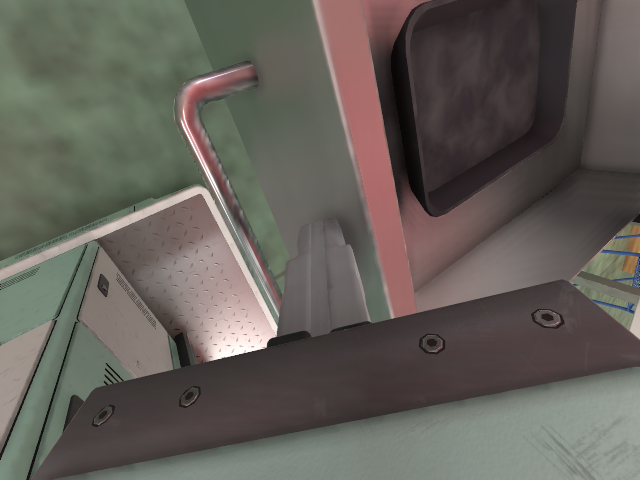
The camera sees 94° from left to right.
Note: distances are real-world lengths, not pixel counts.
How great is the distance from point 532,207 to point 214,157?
1.558 ft

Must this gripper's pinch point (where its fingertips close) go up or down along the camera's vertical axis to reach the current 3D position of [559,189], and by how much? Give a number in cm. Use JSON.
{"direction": "up", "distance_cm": 7.7}

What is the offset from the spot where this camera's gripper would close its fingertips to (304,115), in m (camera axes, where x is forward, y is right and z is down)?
(-0.028, -0.008, -0.051)

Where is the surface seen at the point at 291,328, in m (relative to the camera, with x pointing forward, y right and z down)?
(0.089, -0.008, 0.026)

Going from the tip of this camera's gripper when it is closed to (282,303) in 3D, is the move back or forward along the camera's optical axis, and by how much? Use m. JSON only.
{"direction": "back", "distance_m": 0.052}

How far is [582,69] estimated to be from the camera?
1.357 feet

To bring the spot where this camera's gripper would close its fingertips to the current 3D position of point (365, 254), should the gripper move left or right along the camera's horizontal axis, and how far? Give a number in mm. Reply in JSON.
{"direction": "right", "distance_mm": 20}

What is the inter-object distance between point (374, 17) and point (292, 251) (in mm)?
197

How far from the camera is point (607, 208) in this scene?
0.40m

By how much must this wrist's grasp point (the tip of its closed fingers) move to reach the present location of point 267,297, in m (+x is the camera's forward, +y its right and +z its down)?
(0.032, -0.034, 0.037)

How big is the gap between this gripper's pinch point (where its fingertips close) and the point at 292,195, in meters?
0.04

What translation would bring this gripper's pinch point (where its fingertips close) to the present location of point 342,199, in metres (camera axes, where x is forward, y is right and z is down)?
(-0.020, 0.009, -0.017)

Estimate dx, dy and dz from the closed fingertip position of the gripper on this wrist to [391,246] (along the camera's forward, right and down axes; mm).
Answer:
(-18, 31, 4)

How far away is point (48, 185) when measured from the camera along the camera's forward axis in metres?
0.70

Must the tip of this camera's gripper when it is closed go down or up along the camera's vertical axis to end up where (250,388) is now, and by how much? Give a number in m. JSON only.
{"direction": "down", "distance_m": 0.031}

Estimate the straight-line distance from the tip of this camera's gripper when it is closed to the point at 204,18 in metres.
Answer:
0.14

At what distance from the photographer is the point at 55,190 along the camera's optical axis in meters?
0.71

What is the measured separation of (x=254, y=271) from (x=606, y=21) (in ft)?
1.84

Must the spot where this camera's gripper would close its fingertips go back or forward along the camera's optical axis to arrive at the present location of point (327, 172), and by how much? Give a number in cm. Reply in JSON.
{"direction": "back", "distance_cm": 2.1}

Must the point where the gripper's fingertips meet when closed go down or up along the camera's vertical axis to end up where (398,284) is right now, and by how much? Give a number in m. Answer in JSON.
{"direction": "down", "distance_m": 0.023}
